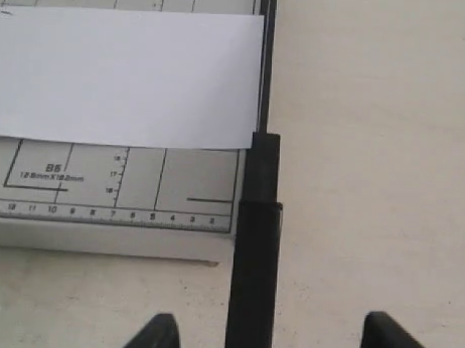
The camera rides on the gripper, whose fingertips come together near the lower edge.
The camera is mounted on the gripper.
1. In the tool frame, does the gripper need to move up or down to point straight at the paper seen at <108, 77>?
up
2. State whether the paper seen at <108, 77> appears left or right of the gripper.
left
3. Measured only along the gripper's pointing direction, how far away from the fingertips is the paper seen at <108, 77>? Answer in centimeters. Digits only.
20.6
